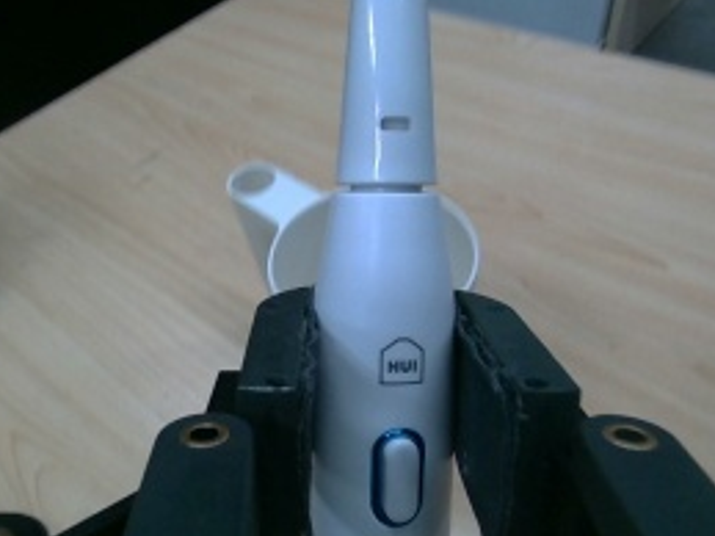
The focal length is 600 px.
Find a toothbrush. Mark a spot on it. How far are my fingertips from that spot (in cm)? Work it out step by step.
Where the fingertips would meet: at (375, 335), depth ≈ 11.2 cm
Toothbrush: at (382, 294), depth ≈ 8.8 cm
Ahead = object depth − fingertip depth = 8.8 − 11.2 = -2.4 cm
Right of the fingertips ≈ -0.1 cm
Down from the fingertips ≈ -0.7 cm
Straight-line distance = √(ahead² + right² + down²) = √((-2.4)² + (-0.1)² + (-0.7)²) = 2.5 cm
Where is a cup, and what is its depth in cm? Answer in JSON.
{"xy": [282, 208], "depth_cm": 23.9}
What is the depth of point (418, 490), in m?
0.090
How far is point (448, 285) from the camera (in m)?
0.093
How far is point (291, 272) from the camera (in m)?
0.229
